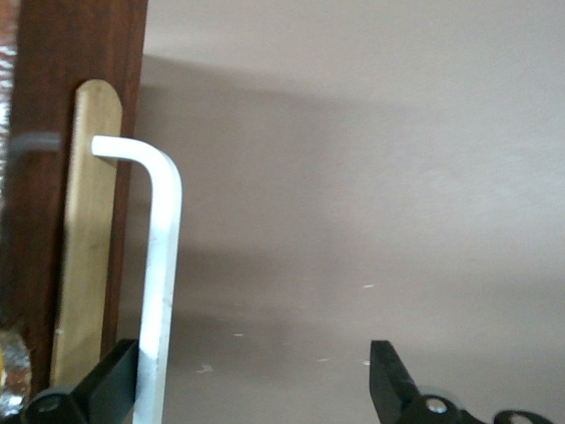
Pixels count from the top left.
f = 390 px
white handle pixel ... (161, 290)
lens-to-point at (175, 103) distance (mm) ... 294
the point at (280, 276) → the point at (552, 136) length (mm) ... 214
